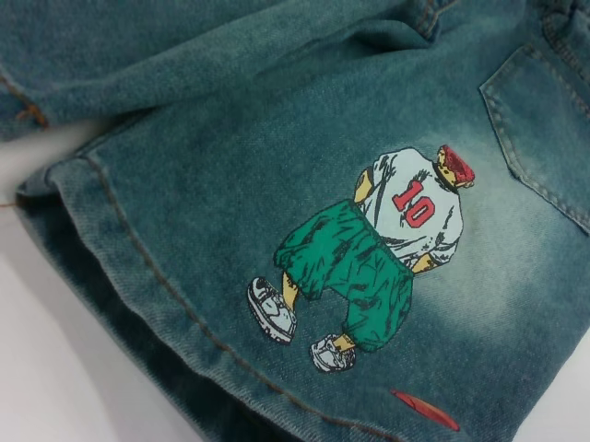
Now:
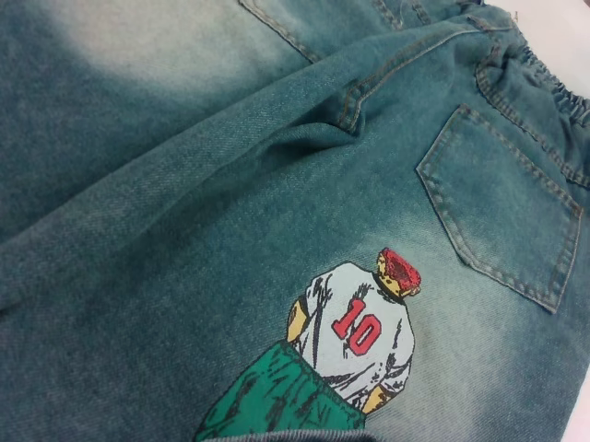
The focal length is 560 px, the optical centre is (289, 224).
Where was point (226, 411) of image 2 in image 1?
[302, 238]
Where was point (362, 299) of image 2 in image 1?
[421, 183]
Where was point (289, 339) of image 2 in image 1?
[356, 200]
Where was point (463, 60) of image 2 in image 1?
[532, 1]
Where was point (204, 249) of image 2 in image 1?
[292, 109]
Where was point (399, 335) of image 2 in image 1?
[450, 219]
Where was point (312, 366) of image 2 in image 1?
[373, 225]
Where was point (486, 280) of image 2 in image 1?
[532, 193]
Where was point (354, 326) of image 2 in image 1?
[411, 203]
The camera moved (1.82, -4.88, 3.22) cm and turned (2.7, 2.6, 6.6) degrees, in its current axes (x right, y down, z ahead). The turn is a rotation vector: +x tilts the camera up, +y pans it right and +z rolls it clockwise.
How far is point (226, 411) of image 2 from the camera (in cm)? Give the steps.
In image 1: (302, 238)
Lens distortion: small
Without the rotation = (302, 238) rotated by (-2.7, -2.6, -6.6) degrees = (280, 264)
Disparity in y = 264 - 411 = -147 px
Pixels from centre = 264 - 224 = 40 px
Depth = (focal length × move down - pixels from centre × move ahead) / disparity = (560 × (-4.88) - 40 × 3.22) / (-147) = (-2732.8 - 128.8) / (-147) = -2861.6 / (-147) = 19.5 cm
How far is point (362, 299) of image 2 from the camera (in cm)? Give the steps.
In image 1: (421, 183)
Lens distortion: small
Without the rotation = (421, 183) rotated by (-2.7, -2.6, -6.6) degrees = (390, 196)
Disparity in y = 196 - 299 = -103 px
Pixels from centre = 196 - 224 = -28 px
Depth = (focal length × move down - pixels from centre × move ahead) / disparity = (560 × (-4.88) - (-28) × 3.22) / (-103) = (-2732.8 - (-90.16)) / (-103) = -2642.64 / (-103) = 25.7 cm
